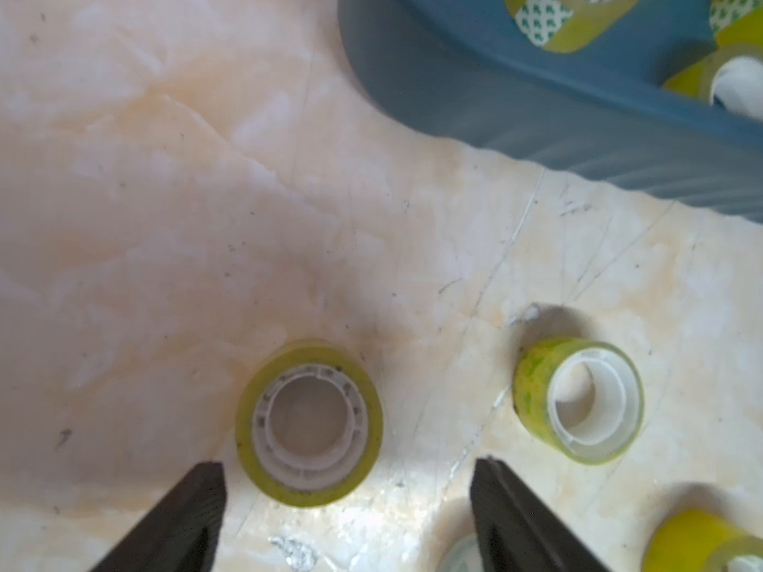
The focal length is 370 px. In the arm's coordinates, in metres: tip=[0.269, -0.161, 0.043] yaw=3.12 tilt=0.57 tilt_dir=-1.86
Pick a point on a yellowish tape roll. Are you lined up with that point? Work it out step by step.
Yellowish tape roll: pixel (309, 418)
Where the gripper would land: (332, 442)
Gap right in the image: about -0.007 m
Gap up in the image: about 0.006 m
Image right, in the arm's axes = (cos(yaw), sin(yaw)) = (cos(3.12), sin(3.12)) = (-1.000, 0.022)
Image up, in the arm's axes = (-sin(yaw), cos(yaw)) = (-0.022, -1.000)
Move = gap right * image right + gap up * image up = -0.007 * (-1.000, 0.022) + 0.006 * (-0.022, -1.000) = (0.007, -0.006) m
Target = tip + move = (0.269, -0.161) + (0.007, -0.006) = (0.276, -0.167) m
Distance to move = sqrt(0.007^2 + (-0.006)^2) = 0.009 m
Lined up (within 0.02 m)? 0.009 < 0.02, so yes
